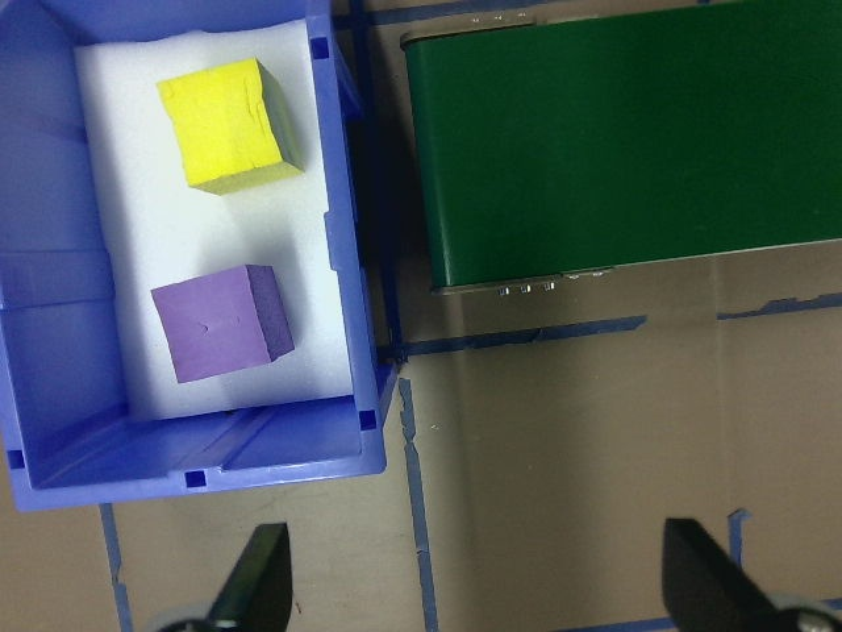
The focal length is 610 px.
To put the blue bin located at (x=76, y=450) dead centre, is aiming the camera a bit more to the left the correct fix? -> yes
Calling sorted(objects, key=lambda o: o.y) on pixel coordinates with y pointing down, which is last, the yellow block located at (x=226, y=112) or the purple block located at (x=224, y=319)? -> the purple block
